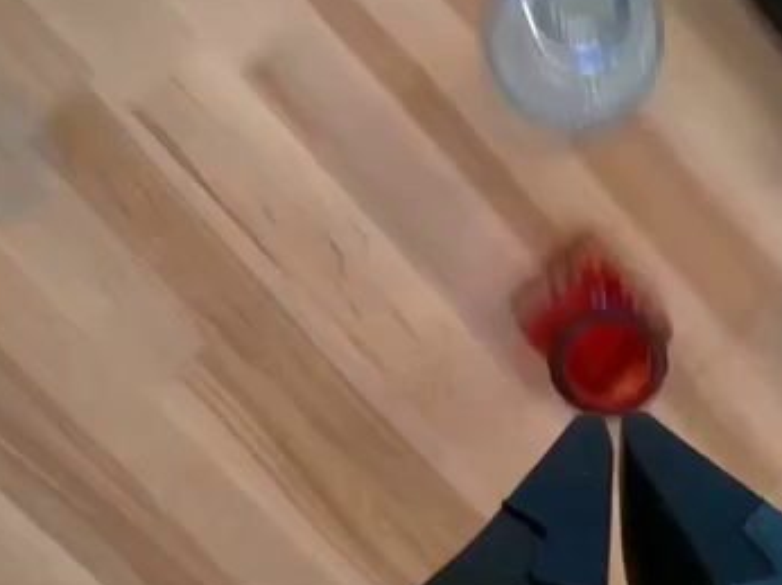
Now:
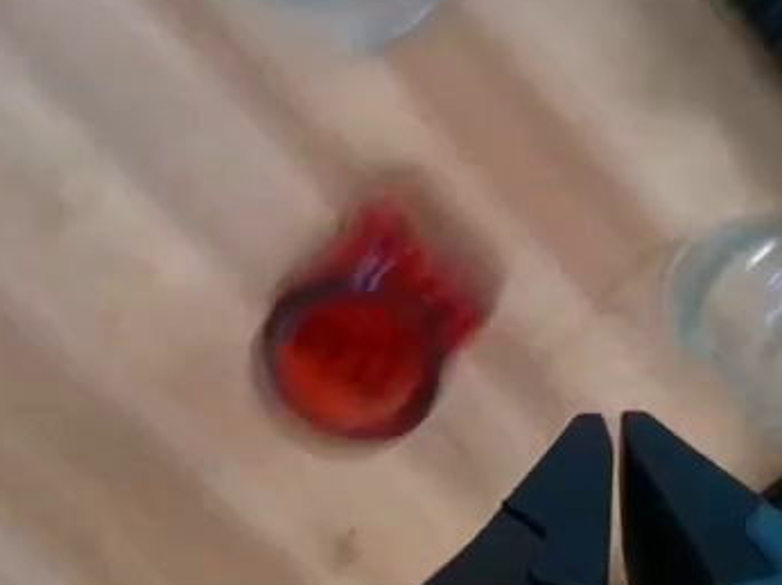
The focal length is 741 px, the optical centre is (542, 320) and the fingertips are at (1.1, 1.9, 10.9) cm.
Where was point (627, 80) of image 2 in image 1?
[757, 165]
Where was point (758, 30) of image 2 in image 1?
out of view
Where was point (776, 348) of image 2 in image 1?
out of view
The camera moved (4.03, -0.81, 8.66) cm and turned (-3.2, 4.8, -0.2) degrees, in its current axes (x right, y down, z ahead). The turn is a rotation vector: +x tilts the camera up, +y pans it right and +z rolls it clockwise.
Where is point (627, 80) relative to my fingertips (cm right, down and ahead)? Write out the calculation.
In image 1: (757, 165)
Lens distortion: small
Without the rotation = (757, 165) rotated by (3.2, -4.8, 0.2) degrees = (694, 126)
Disparity in x = 694 - 627 = 67 px
Pixels from centre = 694 - 542 = 152 px
Depth = (focal length · move right - pixels from centre · move ahead) / disparity = (741 · 4.03 - 152 · 8.66) / 67 = (2986.23 - 1316.32) / 67 = 1669.91 / 67 = 24.9 cm
Right of the camera = (x - centre x) · depth / focal length = (627 - 542) · 24.9 / 741 = 2.9 cm
Down from the camera = (y - centre y) · depth / focal length = (80 - 320) · 24.9 / 741 = -8.1 cm
From the fingertips = (right, down, depth) - fingertips = (2.9, -8.1, 24.9) - (1.1, 1.9, 10.9) = (1.8, -10.0, 14.0) cm
Would closing now pinch that exact spot? no
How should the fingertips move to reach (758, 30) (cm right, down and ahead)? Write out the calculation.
In image 1: out of view, so can't triangulate
Depth ≈ 24.2 cm
Right of the camera = (x - centre x) · depth / focal length = (758 - 542) · 24.2 / 741 = 7.1 cm
Down from the camera = (y - centre y) · depth / focal length = (30 - 320) · 24.2 / 741 = -9.5 cm
From the fingertips = (right, down, depth) - fingertips = (7.1, -9.5, 24.2) - (1.1, 1.9, 10.9) = (6.0, -11.4, 13.3) cm
Would closing now pinch that exact spot? no
